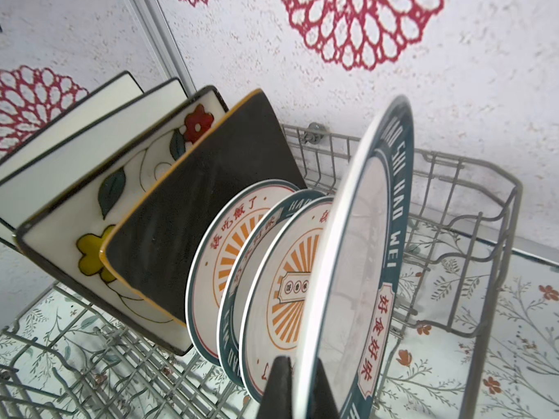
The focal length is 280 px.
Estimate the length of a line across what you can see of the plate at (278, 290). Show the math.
True size: about 14.0 cm
Opposite edges: (254, 398), (299, 209)
Apparent size = sqrt((299 - 254)^2 + (398 - 209)^2) = 194 px
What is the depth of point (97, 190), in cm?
22.7
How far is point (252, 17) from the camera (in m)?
0.395
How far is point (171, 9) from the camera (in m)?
0.474
